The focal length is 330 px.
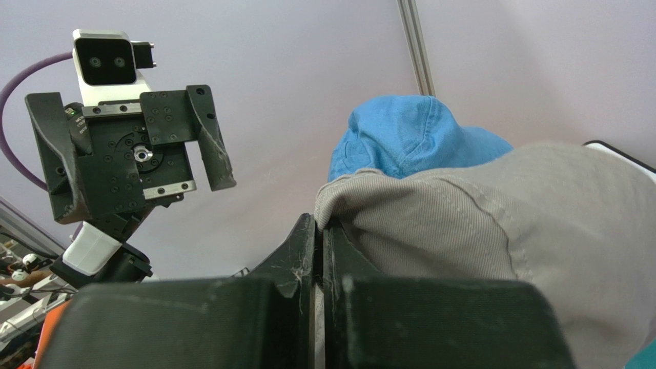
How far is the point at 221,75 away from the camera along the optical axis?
2.435ft

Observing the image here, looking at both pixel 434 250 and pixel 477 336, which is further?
pixel 434 250

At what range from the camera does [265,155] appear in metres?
0.868

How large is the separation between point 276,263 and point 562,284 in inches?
4.79

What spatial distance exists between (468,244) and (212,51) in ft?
2.374

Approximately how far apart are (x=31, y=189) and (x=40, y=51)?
29.2 cm

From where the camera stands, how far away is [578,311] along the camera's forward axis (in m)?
0.136

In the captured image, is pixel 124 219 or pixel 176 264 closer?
pixel 124 219

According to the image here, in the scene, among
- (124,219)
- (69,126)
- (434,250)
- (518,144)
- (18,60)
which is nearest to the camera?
(434,250)

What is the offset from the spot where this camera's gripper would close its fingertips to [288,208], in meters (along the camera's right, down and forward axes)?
(-0.103, 0.056, 0.823)

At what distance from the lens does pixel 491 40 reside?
687 millimetres

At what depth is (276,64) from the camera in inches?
30.60

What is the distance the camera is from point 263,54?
2.483 ft

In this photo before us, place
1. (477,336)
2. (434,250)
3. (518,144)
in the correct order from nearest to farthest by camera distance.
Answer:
1. (477,336)
2. (434,250)
3. (518,144)

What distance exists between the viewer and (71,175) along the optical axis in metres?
0.231

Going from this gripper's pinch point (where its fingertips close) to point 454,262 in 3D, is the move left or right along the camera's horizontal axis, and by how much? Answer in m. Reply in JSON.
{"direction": "right", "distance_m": 0.055}

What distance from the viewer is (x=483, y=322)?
0.031 metres

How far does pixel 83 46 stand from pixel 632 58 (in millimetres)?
692

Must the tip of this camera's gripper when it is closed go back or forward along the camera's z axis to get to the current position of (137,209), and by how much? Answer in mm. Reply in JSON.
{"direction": "forward", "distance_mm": 130}

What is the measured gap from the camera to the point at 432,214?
0.433ft

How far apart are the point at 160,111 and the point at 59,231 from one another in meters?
0.688

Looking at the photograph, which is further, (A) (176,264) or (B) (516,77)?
(A) (176,264)

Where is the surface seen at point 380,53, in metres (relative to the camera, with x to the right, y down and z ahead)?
(0.149, -0.341, 0.866)

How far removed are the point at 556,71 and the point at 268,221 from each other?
30.08 inches

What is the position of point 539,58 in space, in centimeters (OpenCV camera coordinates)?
(40.4, -23.4, 61.2)

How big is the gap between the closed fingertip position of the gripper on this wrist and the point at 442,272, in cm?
5.6

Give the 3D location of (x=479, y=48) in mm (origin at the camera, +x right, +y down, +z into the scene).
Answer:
(346, -298, 728)
